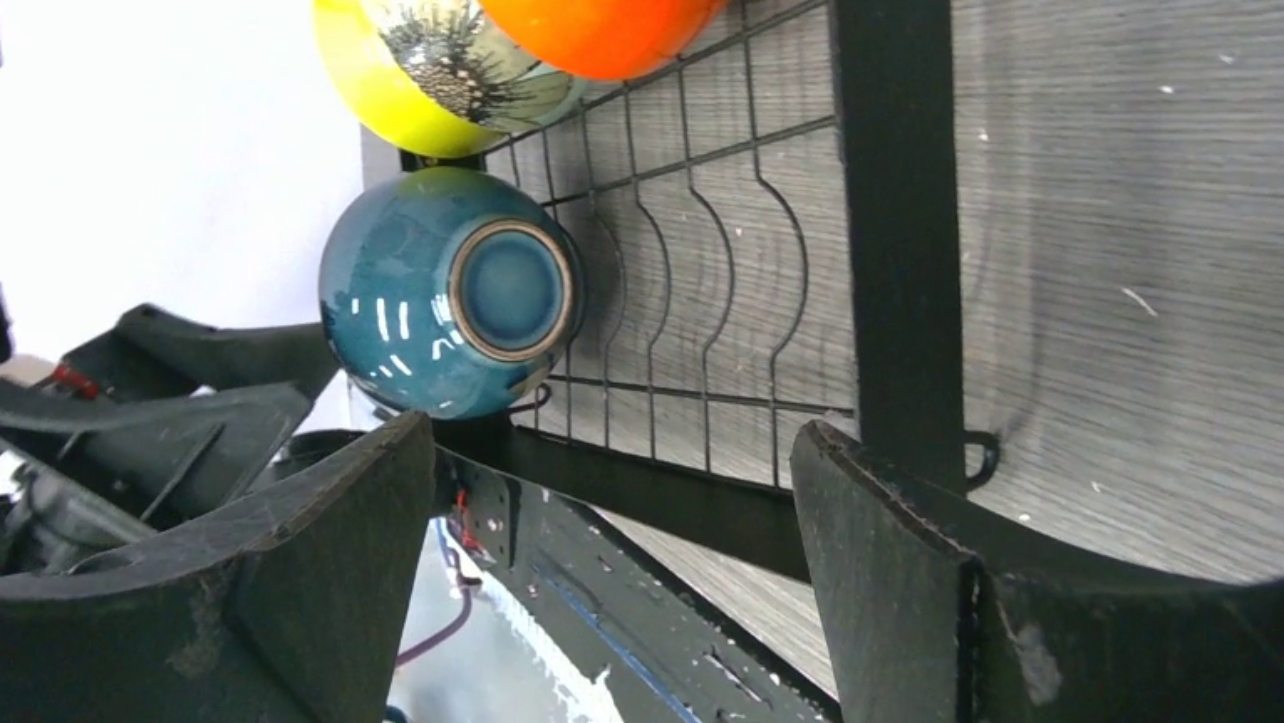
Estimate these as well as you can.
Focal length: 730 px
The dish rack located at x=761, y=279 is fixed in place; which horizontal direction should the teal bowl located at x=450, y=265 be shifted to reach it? Right
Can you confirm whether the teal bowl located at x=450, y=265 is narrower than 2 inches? No
